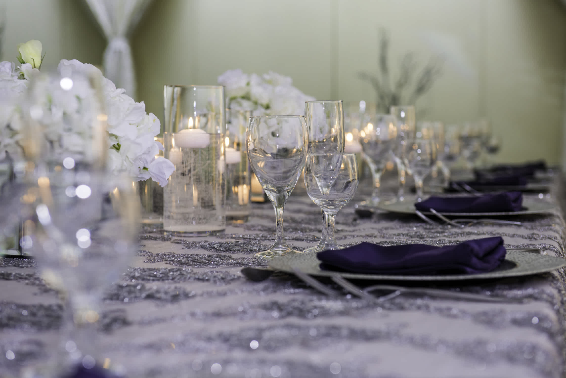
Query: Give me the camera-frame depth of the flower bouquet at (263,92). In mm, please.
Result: 1729 millimetres
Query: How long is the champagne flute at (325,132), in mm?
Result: 209 millimetres
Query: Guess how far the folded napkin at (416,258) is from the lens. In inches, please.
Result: 39.8 inches
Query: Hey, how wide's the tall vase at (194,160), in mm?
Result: 86 millimetres
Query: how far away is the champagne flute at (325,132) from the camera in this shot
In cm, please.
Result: 138.7 centimetres
